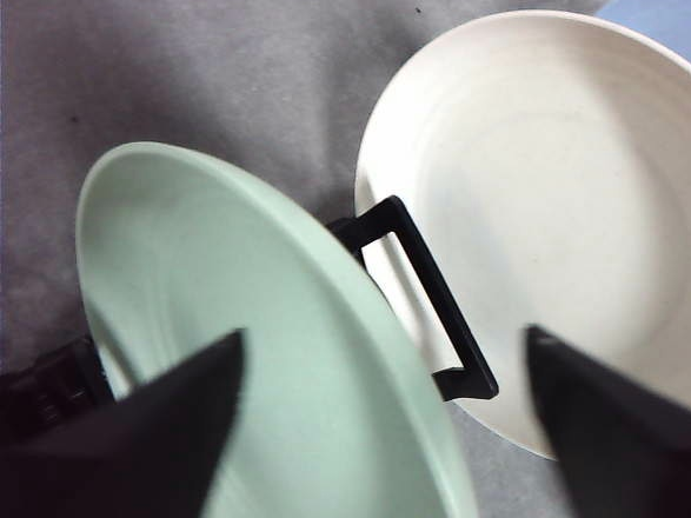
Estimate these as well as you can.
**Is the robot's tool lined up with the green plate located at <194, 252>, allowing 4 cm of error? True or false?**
false

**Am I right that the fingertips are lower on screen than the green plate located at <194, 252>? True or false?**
true

